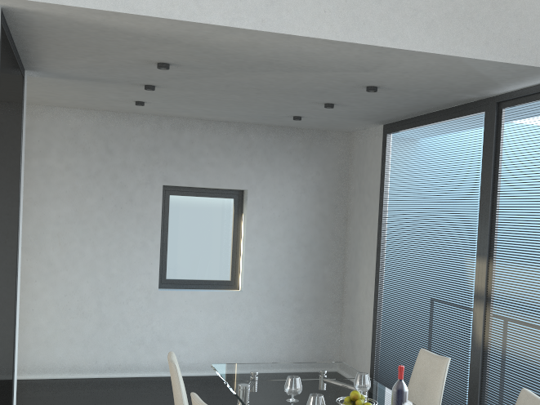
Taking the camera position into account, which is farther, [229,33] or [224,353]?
[224,353]

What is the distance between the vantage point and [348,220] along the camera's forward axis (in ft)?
26.4

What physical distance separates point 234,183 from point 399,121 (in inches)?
75.8

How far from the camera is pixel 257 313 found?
7836 mm

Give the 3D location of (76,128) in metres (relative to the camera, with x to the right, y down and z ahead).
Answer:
(-1.92, -0.73, 7.38)

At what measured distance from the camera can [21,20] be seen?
3.93 metres

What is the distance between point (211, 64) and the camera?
4799 mm

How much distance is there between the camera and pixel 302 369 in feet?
15.5

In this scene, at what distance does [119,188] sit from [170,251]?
2.89 ft

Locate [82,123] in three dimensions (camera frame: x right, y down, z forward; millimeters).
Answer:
(-1866, -779, 7388)

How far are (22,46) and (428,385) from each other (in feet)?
10.5

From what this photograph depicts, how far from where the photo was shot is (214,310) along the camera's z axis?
7.72 metres

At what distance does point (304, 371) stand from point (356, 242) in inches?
127

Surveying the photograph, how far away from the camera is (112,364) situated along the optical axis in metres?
7.44

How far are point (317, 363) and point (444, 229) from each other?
1736 millimetres

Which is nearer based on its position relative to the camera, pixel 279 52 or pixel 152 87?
pixel 279 52

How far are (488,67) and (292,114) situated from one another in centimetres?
277

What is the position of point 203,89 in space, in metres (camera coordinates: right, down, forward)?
(-0.51, -0.88, 5.77)

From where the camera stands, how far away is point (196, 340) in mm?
7666

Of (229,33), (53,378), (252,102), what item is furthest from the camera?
(53,378)

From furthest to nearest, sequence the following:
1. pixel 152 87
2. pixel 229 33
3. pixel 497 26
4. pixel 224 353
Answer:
pixel 224 353, pixel 152 87, pixel 497 26, pixel 229 33

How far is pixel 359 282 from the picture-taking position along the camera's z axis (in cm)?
762

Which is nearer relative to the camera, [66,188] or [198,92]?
[198,92]
